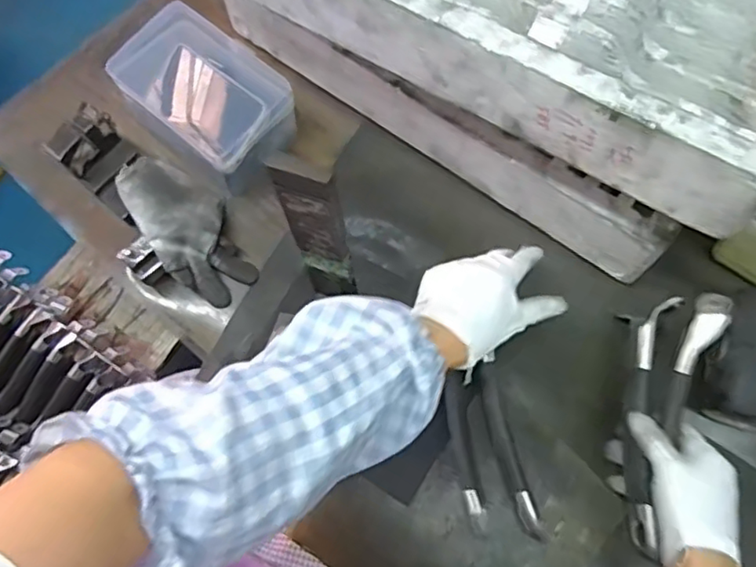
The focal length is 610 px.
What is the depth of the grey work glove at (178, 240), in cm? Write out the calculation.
Edges: (135, 159), (229, 304)
Physical size ≈ 17.1 cm
Size in the image = √((229 − 135)² + (304 − 159)²) = 173 px
Distance = focal length × physical size / size in the image = 610 × 17.1 / 173 = 60.3 cm
